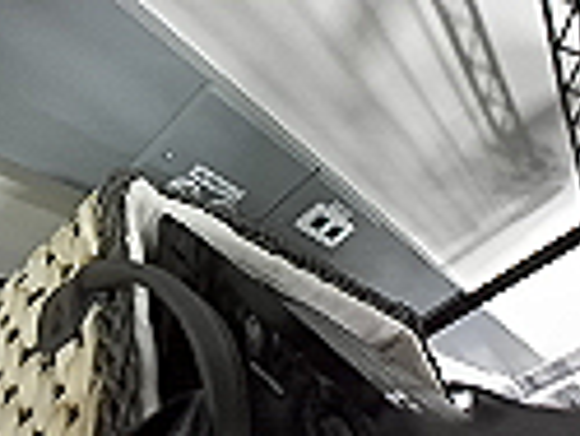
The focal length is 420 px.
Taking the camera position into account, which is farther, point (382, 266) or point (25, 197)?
point (382, 266)

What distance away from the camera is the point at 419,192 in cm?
51.9

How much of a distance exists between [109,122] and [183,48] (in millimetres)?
67

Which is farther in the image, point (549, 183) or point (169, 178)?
point (549, 183)

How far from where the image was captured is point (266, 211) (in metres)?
0.373

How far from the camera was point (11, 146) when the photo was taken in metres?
0.248

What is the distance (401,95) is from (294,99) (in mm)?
109

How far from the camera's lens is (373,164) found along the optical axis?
45.5cm

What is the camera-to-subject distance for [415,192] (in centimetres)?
51.6

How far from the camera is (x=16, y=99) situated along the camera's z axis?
230 millimetres

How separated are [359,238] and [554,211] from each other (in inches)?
15.70

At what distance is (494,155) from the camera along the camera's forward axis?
0.519m

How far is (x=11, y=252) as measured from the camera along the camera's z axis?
35.4 cm

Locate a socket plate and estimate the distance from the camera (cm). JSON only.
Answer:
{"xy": [327, 220], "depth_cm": 40.9}

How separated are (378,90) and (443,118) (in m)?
0.097

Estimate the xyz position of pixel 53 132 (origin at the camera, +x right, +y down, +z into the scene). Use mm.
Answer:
(-148, -54, 252)

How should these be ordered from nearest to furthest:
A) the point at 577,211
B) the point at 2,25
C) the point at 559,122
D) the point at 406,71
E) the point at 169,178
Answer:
1. the point at 2,25
2. the point at 169,178
3. the point at 406,71
4. the point at 559,122
5. the point at 577,211

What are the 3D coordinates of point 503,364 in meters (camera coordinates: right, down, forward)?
(0.552, 0.381, 1.109)
